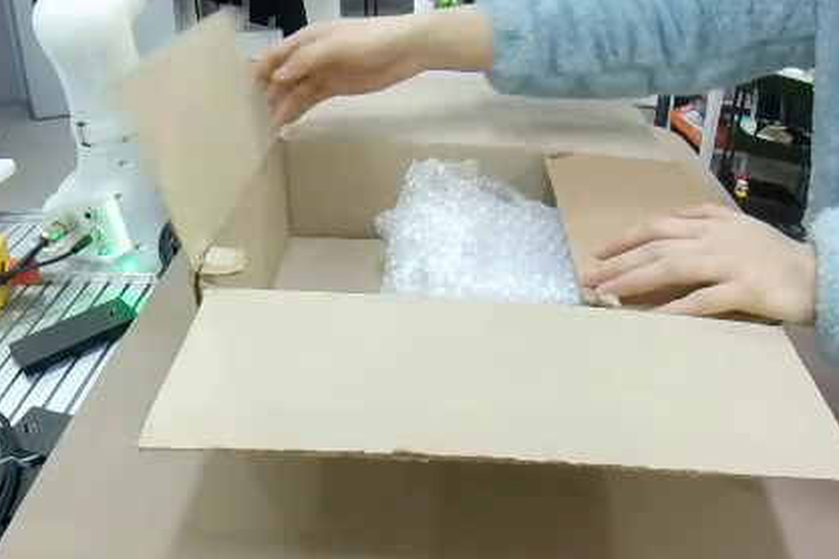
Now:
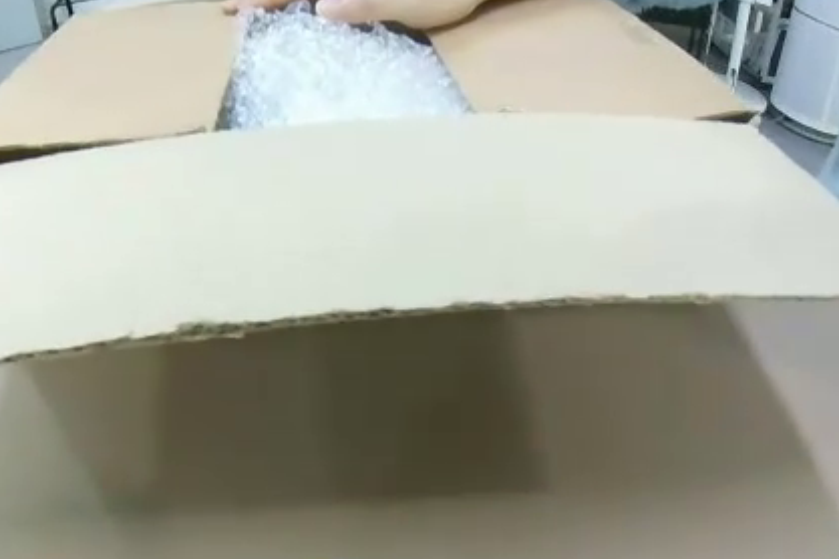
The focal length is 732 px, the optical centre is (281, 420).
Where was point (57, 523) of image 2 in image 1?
[256, 547]
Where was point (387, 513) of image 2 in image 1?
out of view
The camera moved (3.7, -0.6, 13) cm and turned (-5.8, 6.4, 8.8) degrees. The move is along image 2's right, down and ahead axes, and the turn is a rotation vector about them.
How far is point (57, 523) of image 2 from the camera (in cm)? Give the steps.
Match in image 1: (256, 547)
Lens distortion: too large to triangulate
Depth by eye ~ 27.5 cm
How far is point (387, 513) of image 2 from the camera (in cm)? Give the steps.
Match in image 1: out of view, so can't triangulate
Depth by eye ~ 24.8 cm
